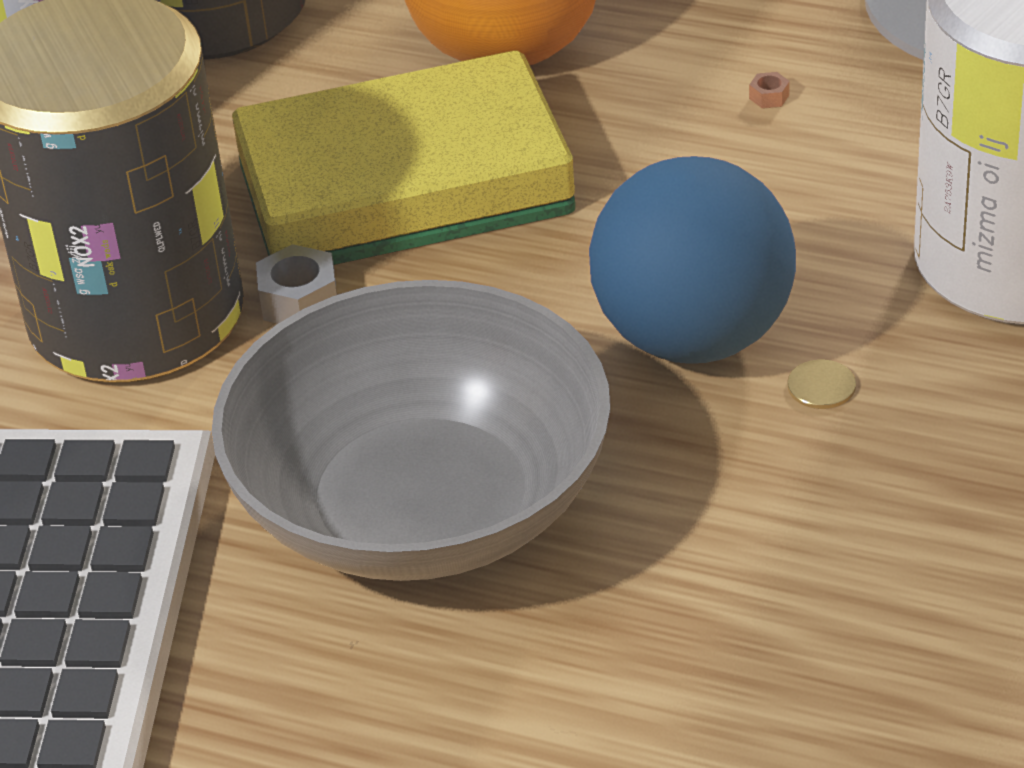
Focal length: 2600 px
distance camera to the nut seen at (769,90) (meters): 0.944
the bowl seen at (412,427) range from camera (meters): 0.827
distance camera to the ball seen at (692,259) (meters): 0.801
depth order the spot at (915,45) vs the spot at (539,352) - farther: spot at (915,45)
range to the sponge seen at (405,159) (meters): 0.897
measured depth of the spot at (551,112) (meters): 0.915
